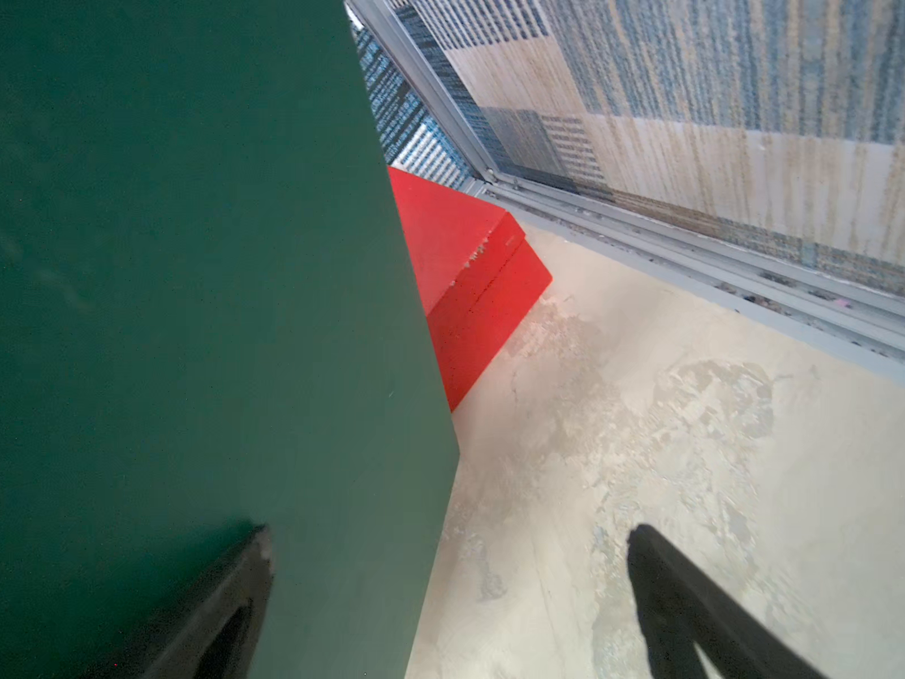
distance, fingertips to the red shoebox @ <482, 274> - 0.324 m
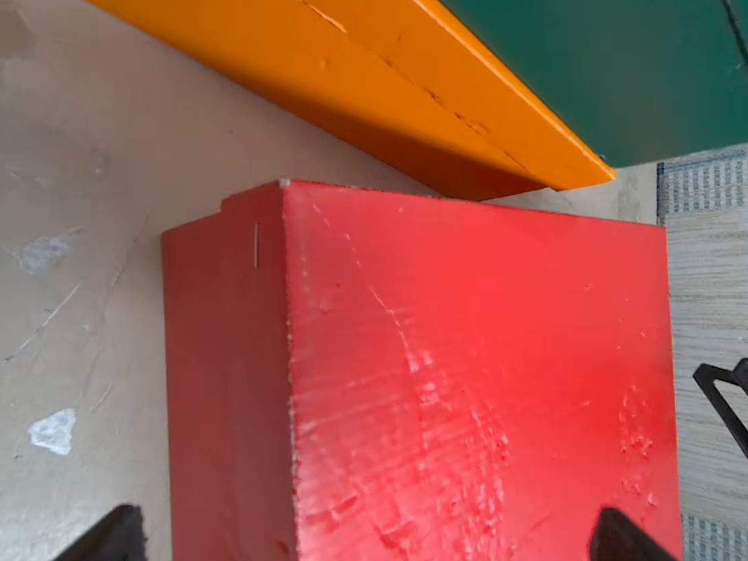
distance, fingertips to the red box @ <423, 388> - 0.074 m
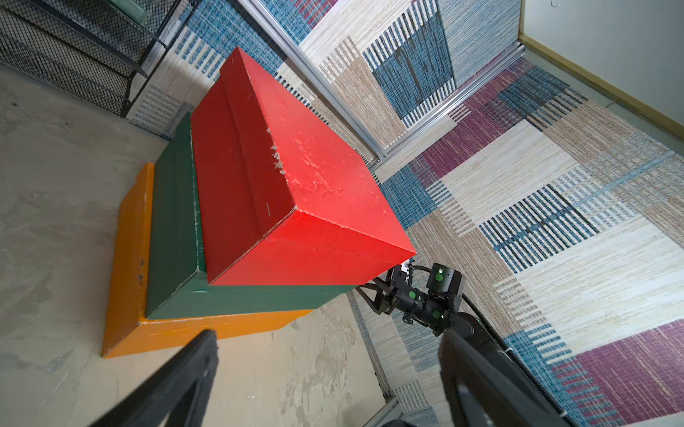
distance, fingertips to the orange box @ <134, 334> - 0.316 m
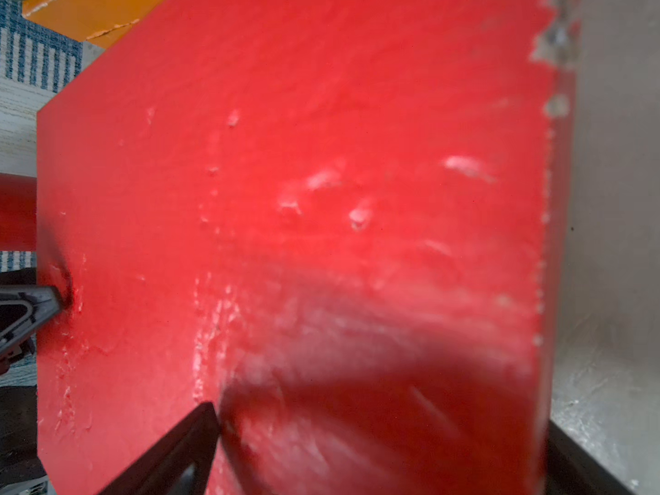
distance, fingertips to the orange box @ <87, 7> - 0.374 m
